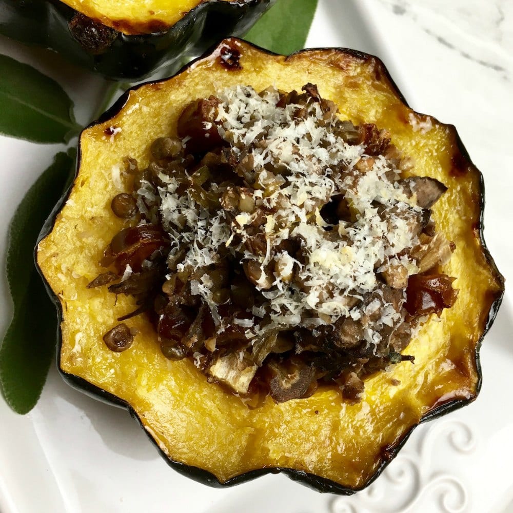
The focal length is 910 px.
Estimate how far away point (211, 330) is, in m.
0.224
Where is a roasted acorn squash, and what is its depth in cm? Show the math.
Location: (180, 387)
Edges: (79, 168), (453, 408)
Size in the image = √((453 − 79)² + (408 − 168)²) = 444 px
Real size ≈ 11.4 cm
Distance = focal length × real size ÷ size in the image = 910 × 11.4 ÷ 444 = 23.4 cm
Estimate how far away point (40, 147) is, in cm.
26.7
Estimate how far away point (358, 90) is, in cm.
24.9
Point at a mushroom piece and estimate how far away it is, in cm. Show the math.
Location: (290, 379)
Edges: (269, 387), (315, 371)
Size in the image = √((315 − 269)² + (387 − 371)²) = 49 px
Real size ≈ 1.2 cm
Distance = focal length × real size ÷ size in the image = 910 × 1.2 ÷ 49 = 22.3 cm
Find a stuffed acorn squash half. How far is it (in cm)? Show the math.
Location: (273, 268)
Edges: (79, 168), (478, 369)
Size in the image = √((478 − 79)² + (369 − 168)²) = 447 px
Real size ≈ 11.1 cm
Distance = focal length × real size ÷ size in the image = 910 × 11.1 ÷ 447 = 22.6 cm
